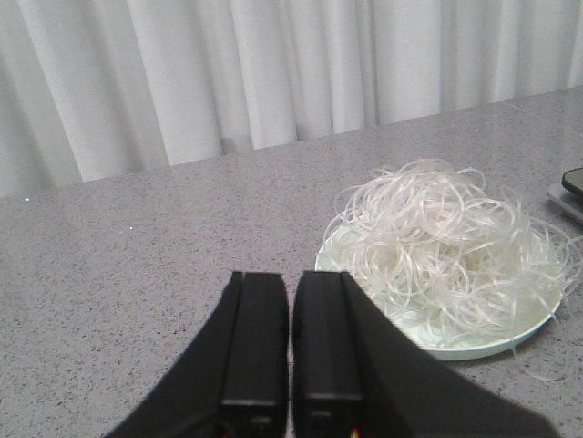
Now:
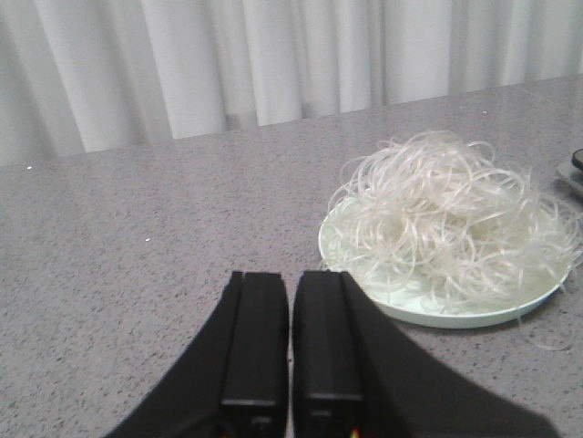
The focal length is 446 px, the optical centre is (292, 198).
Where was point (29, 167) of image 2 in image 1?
[27, 199]
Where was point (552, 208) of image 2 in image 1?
[543, 234]
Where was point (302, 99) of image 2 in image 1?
[296, 120]
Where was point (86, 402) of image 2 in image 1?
out of view
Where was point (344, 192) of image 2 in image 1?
[340, 221]
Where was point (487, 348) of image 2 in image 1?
[483, 380]
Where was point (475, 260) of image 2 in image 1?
[468, 291]
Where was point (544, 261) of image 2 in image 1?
[536, 291]
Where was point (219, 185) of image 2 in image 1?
[216, 213]
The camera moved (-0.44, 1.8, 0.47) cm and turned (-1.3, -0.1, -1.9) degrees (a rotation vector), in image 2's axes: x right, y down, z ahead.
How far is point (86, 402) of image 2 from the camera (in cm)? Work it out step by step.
In image 1: out of view, so can't triangulate
Depth by eye ≈ 27.6 cm
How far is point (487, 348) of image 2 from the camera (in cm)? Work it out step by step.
In image 1: (483, 380)
Lens distortion: small
With the camera's turn undone = (483, 380) rotated by (1.3, 0.1, 1.9) degrees = (476, 375)
Disparity in y = 375 - 348 = 27 px
Pixels from centre = 375 - 198 = 177 px
Depth = (focal length * move down - pixels from centre * move ahead) / disparity = (446 * 1.8 - 177 * 0.47) / 27 = (802.8 - 83.19) / 27 = 719.61 / 27 = 26.7 cm
